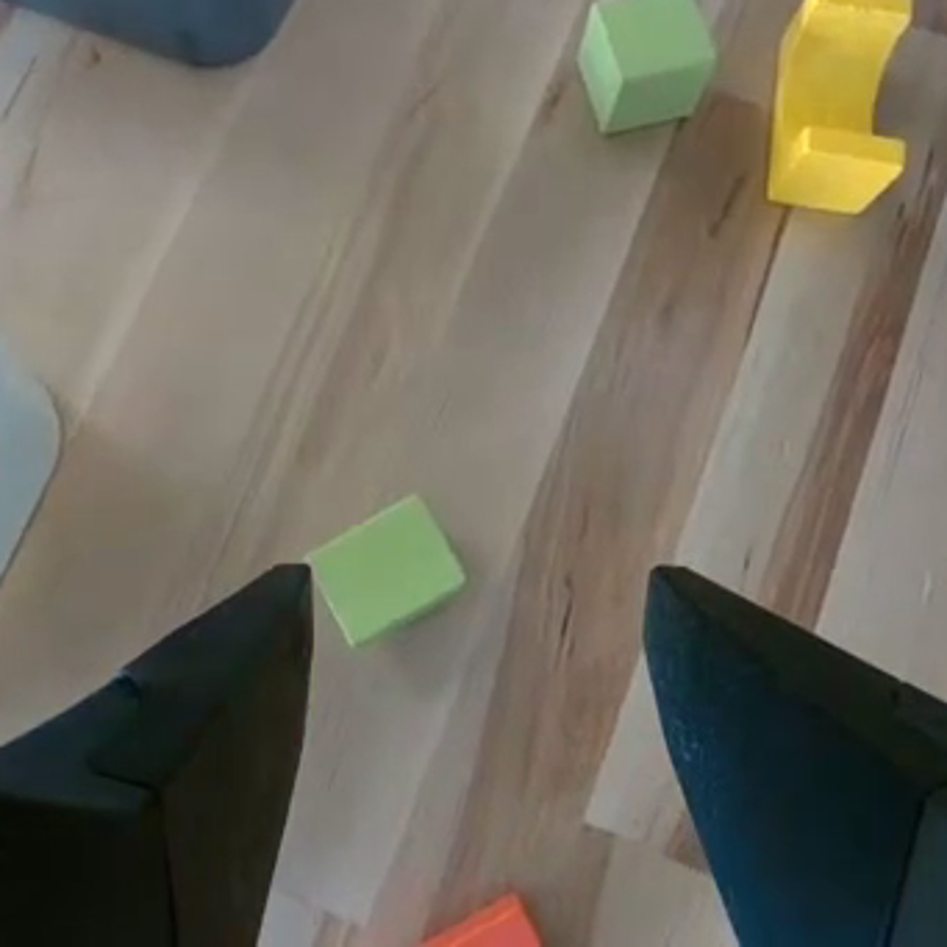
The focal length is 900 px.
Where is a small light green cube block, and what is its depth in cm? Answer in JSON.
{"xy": [648, 56], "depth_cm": 26.8}
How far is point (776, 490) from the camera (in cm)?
26.8
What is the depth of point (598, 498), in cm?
26.8
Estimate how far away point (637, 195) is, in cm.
29.0
